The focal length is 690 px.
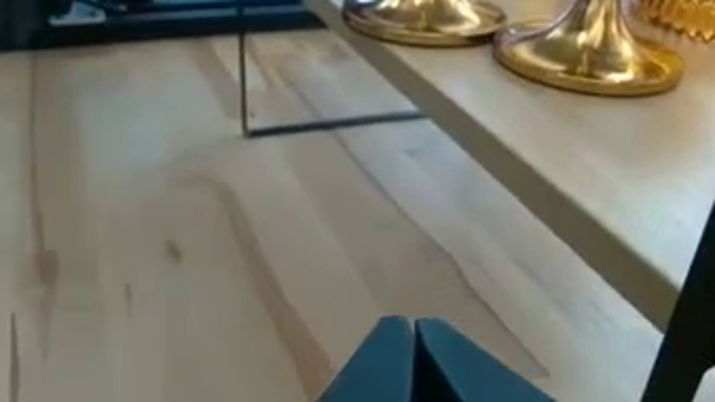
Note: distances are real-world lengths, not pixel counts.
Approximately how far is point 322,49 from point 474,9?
432mm

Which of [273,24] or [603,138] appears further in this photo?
[273,24]

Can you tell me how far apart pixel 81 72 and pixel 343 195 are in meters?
0.303

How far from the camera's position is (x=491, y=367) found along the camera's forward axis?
0.085m

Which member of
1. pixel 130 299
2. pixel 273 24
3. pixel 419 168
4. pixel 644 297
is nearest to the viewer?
pixel 644 297

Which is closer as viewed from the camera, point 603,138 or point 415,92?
point 603,138

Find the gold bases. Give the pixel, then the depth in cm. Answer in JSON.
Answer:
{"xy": [587, 56], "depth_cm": 22.8}

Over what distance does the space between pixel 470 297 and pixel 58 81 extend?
41.9 centimetres

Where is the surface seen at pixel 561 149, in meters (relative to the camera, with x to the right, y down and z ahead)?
(0.056, -0.014, 0.190)

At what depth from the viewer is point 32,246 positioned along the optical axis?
383 millimetres

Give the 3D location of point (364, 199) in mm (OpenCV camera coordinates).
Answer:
(5, 0, 445)

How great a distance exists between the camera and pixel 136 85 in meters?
0.591

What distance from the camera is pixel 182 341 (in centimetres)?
32.4

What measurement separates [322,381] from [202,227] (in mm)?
143

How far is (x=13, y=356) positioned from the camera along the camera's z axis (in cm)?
31.0

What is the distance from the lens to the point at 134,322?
33.4 centimetres

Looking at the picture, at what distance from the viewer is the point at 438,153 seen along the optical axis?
20.01 inches

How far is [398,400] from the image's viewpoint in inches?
2.95
